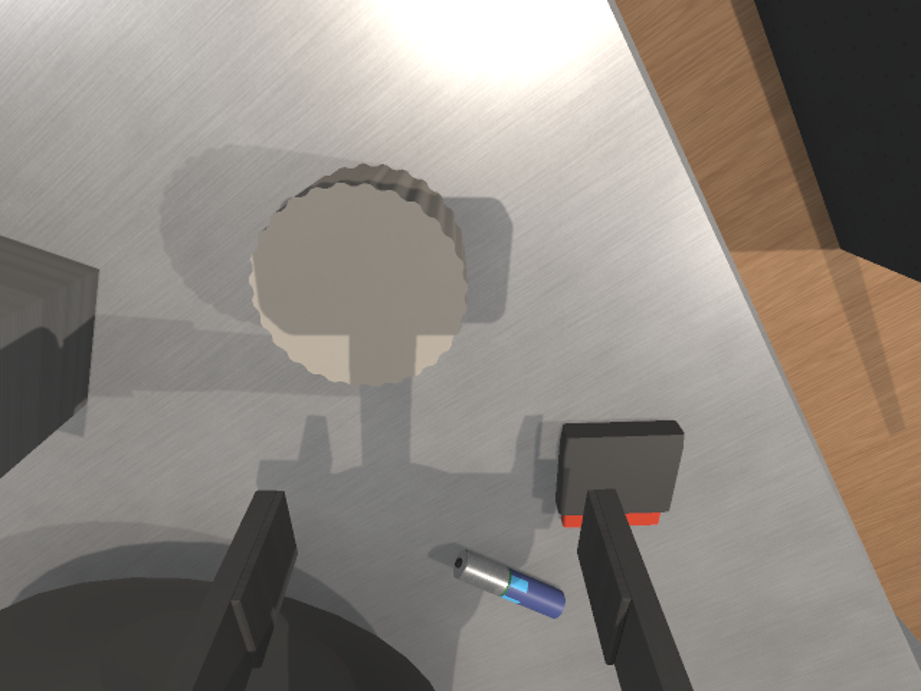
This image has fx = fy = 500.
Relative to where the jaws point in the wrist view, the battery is 3.1 in down.
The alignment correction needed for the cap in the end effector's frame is 0.6 in to the left and 1.7 in up.
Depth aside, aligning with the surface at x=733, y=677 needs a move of 5.0 in to the right and 6.2 in down.
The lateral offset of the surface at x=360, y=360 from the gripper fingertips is 0.7 in to the left.
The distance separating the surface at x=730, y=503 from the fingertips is 4.9 in.
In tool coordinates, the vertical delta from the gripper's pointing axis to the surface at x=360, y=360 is 0.9 in up.
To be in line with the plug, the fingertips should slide 2.2 in to the right.
